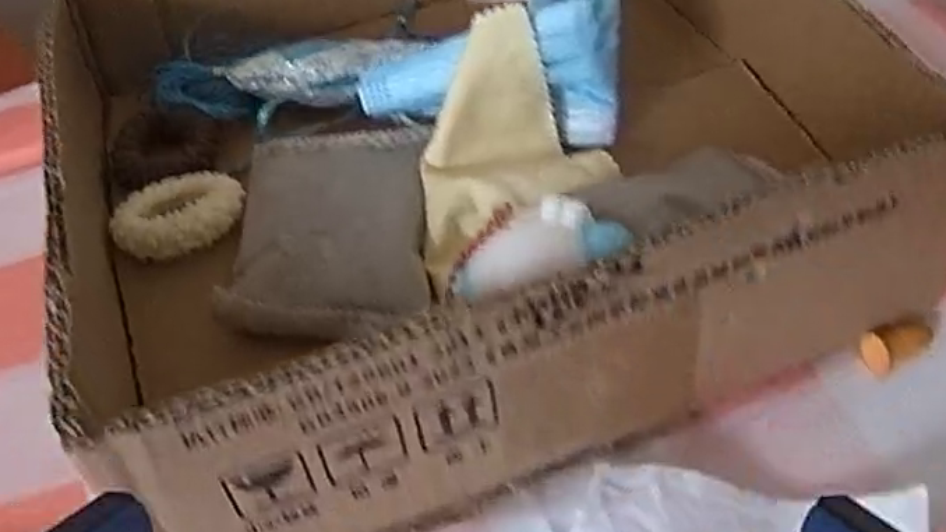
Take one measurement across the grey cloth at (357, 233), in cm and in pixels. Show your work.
True span ≈ 5.8 cm
Edges: (240, 235), (423, 232)
Span in the image = √((423 − 240)² + (235 − 232)²) = 183 px
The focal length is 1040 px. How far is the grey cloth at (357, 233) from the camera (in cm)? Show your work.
Distance from the camera = focal length × true span / span in the image = 1040 × 5.8 / 183 = 33.0 cm
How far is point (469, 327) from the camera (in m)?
0.23
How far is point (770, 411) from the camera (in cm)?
29.1
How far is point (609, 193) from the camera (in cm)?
30.6
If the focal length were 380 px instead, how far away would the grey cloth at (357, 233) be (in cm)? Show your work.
Distance from the camera = focal length × true span / span in the image = 380 × 5.8 / 183 = 12.0 cm
